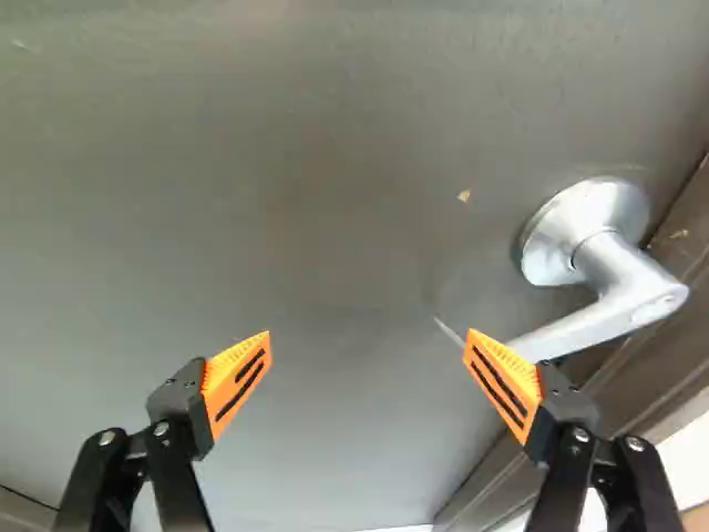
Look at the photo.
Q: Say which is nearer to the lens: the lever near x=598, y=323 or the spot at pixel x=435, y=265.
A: the lever near x=598, y=323
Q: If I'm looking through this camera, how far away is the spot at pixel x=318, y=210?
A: 0.169 metres
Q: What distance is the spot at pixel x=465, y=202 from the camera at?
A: 0.172 metres
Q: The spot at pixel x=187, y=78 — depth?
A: 0.124 metres
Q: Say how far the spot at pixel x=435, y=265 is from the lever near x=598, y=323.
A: 0.100 metres
